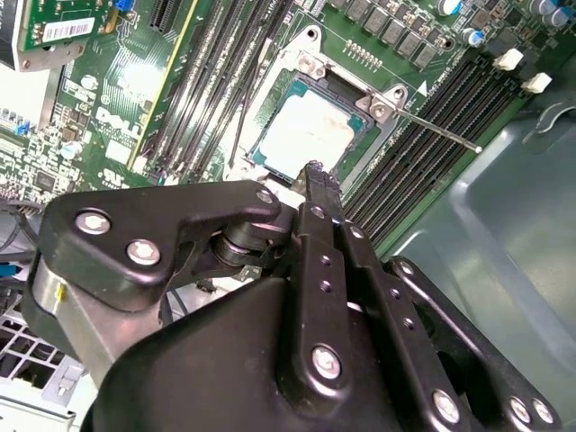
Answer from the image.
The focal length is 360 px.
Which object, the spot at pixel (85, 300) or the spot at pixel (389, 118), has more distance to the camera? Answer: spot at pixel (389, 118)
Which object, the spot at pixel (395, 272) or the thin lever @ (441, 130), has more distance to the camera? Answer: thin lever @ (441, 130)
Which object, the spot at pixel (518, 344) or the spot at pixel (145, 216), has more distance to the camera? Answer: spot at pixel (518, 344)
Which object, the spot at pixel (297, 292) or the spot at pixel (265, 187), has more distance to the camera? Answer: spot at pixel (265, 187)
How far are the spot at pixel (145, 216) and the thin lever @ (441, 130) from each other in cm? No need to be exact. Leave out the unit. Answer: 17
